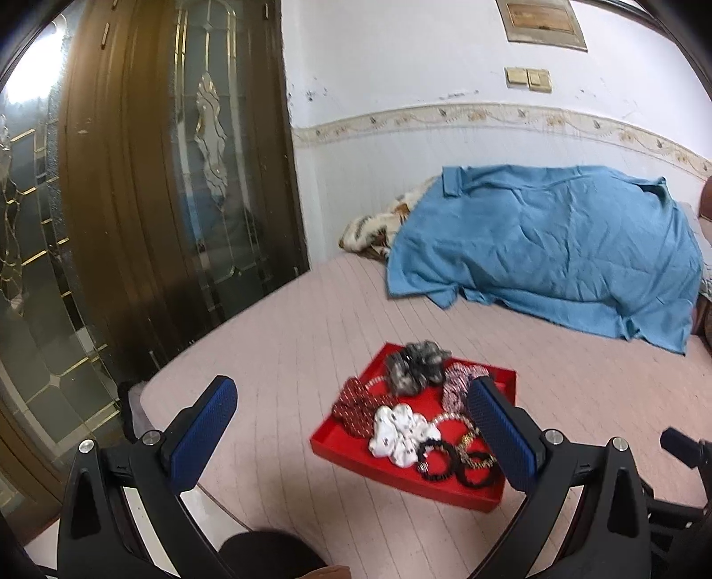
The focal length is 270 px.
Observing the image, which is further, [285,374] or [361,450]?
[285,374]

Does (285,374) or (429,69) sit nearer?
(285,374)

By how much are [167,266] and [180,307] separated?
0.156 m

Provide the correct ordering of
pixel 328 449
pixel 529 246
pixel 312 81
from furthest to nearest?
1. pixel 312 81
2. pixel 529 246
3. pixel 328 449

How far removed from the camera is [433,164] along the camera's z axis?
91.5 centimetres

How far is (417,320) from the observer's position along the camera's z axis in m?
0.597

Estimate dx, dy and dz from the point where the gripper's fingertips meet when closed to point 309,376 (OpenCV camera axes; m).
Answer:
(-0.077, 0.099, 0.326)

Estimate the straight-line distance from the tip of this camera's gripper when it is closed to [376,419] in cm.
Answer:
20.1

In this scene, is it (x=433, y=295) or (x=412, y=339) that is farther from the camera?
(x=433, y=295)

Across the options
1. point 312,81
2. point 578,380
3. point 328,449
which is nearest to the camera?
point 328,449

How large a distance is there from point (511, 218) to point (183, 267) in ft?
3.438

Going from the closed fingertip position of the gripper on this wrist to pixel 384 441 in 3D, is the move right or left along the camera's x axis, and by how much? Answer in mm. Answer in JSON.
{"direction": "right", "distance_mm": 35}

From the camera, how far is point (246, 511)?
0.780 ft

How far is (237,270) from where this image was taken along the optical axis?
103.8 centimetres

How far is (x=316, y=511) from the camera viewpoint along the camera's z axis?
0.786 ft

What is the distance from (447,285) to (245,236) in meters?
0.805

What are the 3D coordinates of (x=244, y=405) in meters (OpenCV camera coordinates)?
(-0.176, 0.173, 0.395)

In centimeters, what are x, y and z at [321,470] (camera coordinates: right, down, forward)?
(-3.9, 21.1, 28.8)

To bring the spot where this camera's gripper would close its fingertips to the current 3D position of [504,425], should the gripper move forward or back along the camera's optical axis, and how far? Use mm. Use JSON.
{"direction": "back", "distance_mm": 58}

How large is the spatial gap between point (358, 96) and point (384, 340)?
1.026 metres

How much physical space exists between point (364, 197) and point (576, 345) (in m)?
0.988

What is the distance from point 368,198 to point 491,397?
3.752 ft

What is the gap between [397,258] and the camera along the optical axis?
0.762 meters

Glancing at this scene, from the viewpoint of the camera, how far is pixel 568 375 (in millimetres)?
373

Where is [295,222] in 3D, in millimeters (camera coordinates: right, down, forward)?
(-274, -365, 1244)

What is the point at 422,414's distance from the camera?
1.171ft

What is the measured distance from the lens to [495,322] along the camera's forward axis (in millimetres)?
560
